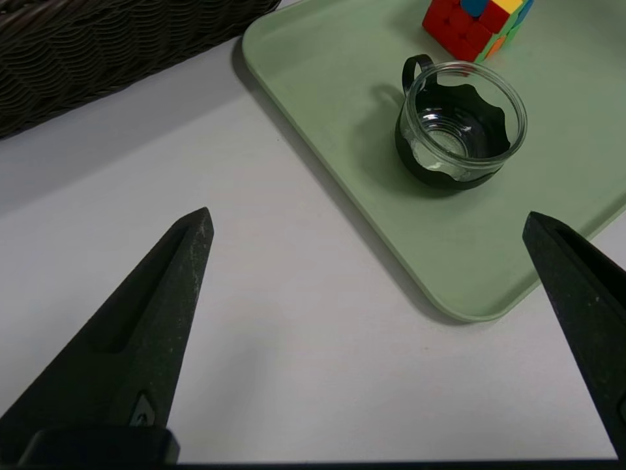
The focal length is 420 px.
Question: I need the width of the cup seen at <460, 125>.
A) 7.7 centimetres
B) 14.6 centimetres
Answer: A) 7.7 centimetres

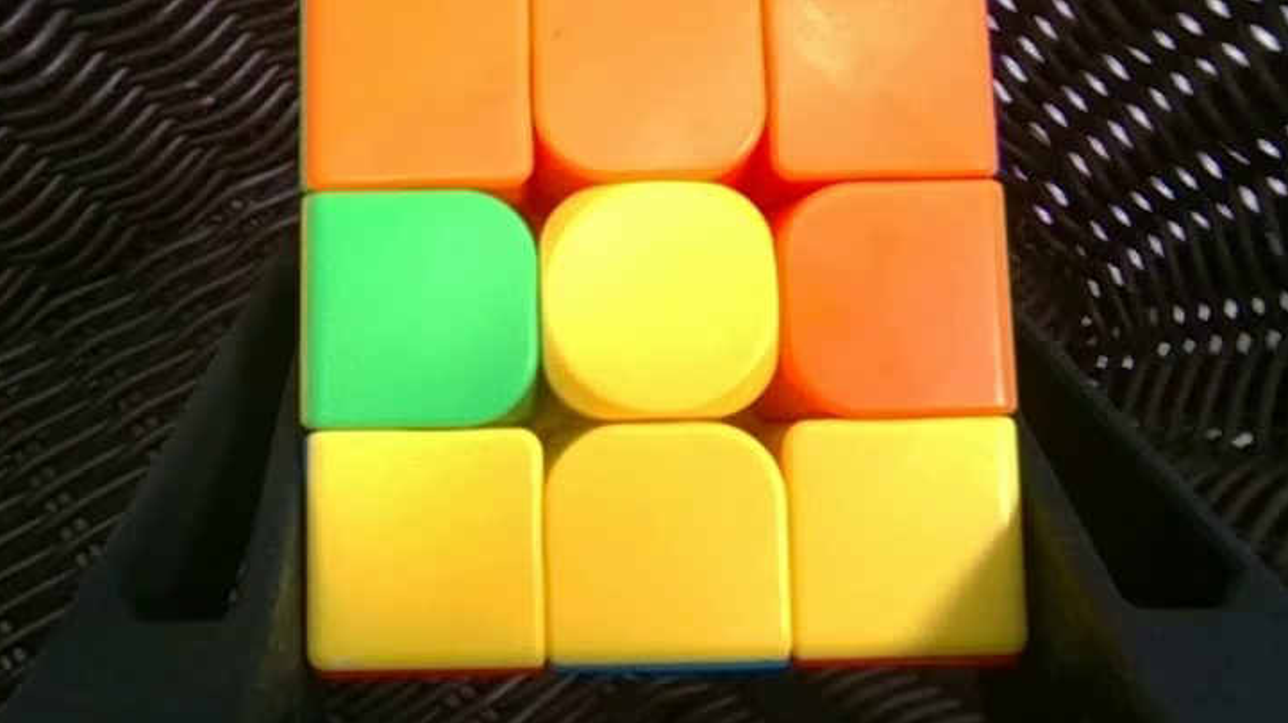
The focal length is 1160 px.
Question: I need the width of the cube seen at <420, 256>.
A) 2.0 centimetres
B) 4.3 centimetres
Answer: A) 2.0 centimetres

